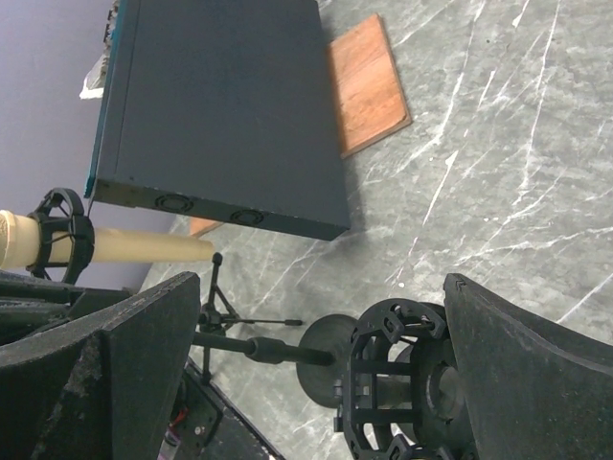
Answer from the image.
**Please estimate the fingertips' distance from the round holder seen at (x=327, y=337). Report lengths in cm. Just the number.**
38.6

